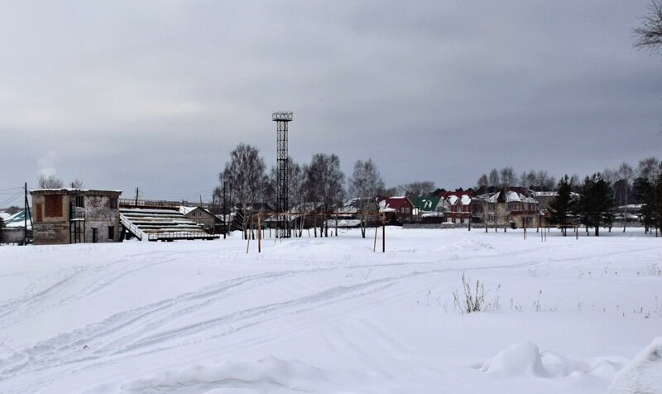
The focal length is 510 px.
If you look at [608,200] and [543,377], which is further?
[608,200]

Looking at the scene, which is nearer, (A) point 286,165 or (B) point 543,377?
(B) point 543,377

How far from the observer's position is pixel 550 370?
222 inches

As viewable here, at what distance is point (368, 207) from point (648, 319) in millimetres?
53213

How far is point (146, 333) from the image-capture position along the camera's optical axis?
8867 millimetres

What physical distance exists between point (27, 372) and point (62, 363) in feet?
1.65

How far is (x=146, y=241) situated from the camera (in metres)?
47.2

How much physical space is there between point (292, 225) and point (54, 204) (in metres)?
36.8

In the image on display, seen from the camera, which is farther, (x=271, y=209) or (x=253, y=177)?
(x=271, y=209)

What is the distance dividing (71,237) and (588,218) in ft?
195

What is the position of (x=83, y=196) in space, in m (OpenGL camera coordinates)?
(-22.59, 0.04, -46.47)

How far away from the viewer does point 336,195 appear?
60.9 meters

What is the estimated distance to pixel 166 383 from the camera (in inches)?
199

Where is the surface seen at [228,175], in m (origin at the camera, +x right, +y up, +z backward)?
(-11.66, 2.50, -58.16)

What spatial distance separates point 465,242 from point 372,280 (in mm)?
20752

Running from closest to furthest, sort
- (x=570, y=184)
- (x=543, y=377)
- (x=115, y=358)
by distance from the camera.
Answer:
1. (x=543, y=377)
2. (x=115, y=358)
3. (x=570, y=184)

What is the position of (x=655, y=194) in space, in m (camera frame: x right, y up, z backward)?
(38.24, 0.34, -60.03)

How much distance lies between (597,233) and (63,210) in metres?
61.7

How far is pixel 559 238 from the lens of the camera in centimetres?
5509

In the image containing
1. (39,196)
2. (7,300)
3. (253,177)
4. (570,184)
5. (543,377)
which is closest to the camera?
(543,377)

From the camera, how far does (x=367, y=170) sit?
213ft

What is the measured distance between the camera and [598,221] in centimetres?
6488

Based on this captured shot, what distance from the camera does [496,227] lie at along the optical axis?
7644 cm
